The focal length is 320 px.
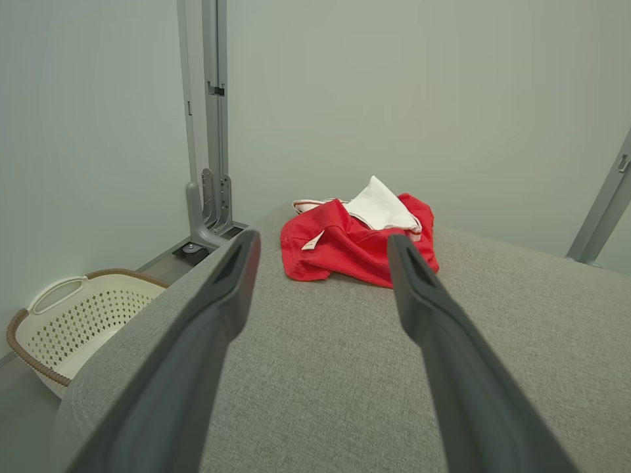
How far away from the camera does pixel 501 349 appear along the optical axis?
0.298 meters

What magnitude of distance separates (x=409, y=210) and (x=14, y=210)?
608 millimetres

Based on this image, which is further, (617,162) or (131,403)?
(617,162)

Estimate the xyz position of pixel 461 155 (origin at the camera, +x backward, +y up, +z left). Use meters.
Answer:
(-0.677, 0.174, -0.312)

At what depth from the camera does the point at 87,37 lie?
1.656ft

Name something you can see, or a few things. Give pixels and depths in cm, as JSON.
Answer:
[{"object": "garment", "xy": [347, 246], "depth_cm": 36.3}]

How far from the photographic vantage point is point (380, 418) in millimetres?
239

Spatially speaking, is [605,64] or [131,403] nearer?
[131,403]

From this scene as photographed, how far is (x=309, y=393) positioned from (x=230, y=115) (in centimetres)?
67.1

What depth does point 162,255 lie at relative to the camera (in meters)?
0.828

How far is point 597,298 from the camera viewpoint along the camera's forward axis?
0.374 metres

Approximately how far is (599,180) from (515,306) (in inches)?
20.07

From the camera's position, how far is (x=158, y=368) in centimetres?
6.4

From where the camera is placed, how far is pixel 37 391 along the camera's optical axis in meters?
0.530

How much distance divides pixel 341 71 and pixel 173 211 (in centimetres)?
52.7

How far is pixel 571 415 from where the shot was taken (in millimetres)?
247

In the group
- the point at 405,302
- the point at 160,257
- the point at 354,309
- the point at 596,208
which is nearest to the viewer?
the point at 405,302

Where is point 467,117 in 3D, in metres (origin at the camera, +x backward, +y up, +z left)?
(-0.639, 0.243, -0.309)
